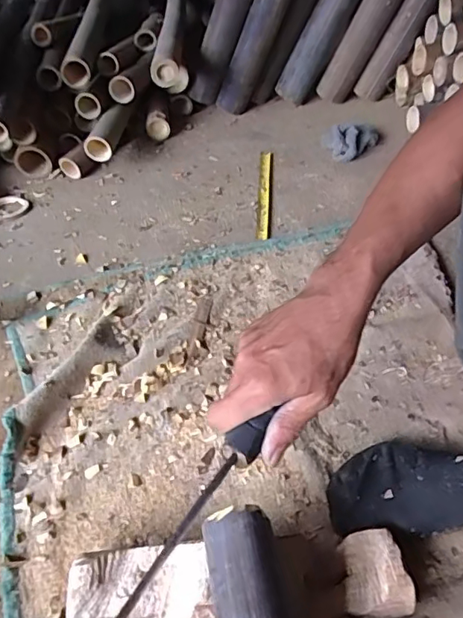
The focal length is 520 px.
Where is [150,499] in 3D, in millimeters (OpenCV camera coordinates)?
(-89, 209, 580)

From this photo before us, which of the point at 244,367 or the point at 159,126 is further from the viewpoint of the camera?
the point at 159,126

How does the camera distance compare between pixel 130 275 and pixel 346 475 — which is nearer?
pixel 346 475

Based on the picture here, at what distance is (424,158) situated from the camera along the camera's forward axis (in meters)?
0.429

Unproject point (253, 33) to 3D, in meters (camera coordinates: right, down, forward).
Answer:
(0.048, -0.588, 1.092)

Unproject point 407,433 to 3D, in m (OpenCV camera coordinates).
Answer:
(0.206, 0.145, 0.623)

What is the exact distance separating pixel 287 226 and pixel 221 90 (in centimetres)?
45.9

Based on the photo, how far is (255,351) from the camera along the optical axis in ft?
1.332

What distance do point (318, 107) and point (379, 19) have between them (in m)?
0.211

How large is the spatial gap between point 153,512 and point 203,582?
4.77 inches

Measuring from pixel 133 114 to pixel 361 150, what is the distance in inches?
18.91

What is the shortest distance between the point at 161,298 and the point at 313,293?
1.348 ft

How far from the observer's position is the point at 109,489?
0.590 meters

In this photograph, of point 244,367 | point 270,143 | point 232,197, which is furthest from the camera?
point 270,143

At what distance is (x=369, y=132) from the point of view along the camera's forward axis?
104.8 centimetres

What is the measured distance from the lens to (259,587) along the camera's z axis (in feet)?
1.383

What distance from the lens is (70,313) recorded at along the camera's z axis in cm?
77.2

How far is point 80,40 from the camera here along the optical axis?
115.3 cm

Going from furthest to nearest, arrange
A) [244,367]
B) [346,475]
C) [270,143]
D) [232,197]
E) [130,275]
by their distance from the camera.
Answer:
1. [270,143]
2. [232,197]
3. [130,275]
4. [346,475]
5. [244,367]

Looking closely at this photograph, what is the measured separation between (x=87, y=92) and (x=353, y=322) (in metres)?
0.858

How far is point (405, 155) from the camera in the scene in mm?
442

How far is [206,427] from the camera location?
2.076ft

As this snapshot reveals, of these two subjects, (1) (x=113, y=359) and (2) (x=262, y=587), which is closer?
(2) (x=262, y=587)
